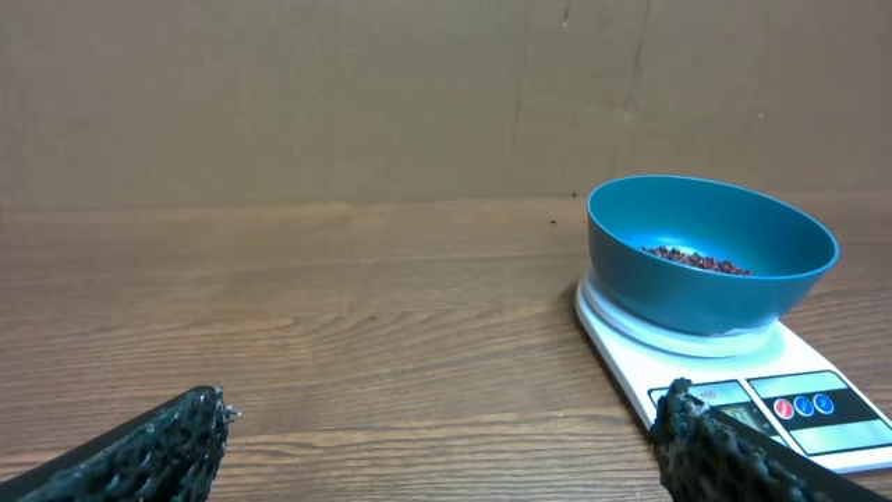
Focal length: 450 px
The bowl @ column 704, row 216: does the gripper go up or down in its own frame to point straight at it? Down
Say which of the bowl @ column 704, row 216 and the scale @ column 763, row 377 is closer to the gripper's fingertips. The scale
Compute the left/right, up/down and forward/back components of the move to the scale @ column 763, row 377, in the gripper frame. Right: 21.6 cm, down: 14.0 cm, forward: 16.8 cm
